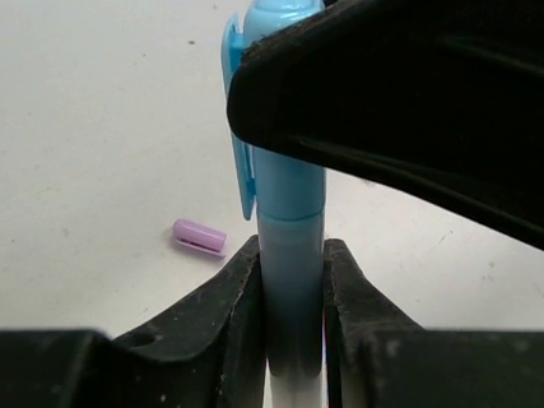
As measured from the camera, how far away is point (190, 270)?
386 millimetres

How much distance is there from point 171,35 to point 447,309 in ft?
1.268

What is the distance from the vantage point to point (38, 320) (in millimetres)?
340

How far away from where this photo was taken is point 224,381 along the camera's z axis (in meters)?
0.081

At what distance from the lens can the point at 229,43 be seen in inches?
3.51

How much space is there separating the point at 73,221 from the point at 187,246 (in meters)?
0.086

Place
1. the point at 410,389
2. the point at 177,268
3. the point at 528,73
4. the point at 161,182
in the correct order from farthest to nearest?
the point at 161,182
the point at 177,268
the point at 528,73
the point at 410,389

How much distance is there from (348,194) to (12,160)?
281 mm

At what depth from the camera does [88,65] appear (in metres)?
0.477

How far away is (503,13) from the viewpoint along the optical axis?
2.53 inches

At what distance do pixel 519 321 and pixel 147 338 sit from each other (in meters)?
0.436

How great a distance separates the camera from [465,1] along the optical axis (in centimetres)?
6.5

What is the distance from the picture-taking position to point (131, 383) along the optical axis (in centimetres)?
4.7

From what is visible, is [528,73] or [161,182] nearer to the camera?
[528,73]

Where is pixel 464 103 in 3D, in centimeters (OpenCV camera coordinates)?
(2.8, -1.5, 7.1)

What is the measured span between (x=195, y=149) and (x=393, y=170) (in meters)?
0.384

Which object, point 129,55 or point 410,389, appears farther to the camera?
point 129,55

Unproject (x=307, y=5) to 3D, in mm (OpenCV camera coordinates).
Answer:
(6, -35, 87)

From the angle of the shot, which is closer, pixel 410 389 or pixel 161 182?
pixel 410 389

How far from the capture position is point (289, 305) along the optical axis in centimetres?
11.5

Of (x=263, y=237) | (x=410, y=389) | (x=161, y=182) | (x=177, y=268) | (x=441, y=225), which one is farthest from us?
(x=441, y=225)

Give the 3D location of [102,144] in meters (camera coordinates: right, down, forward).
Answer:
(-0.141, -0.050, 0.431)

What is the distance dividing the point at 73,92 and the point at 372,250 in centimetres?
29.9
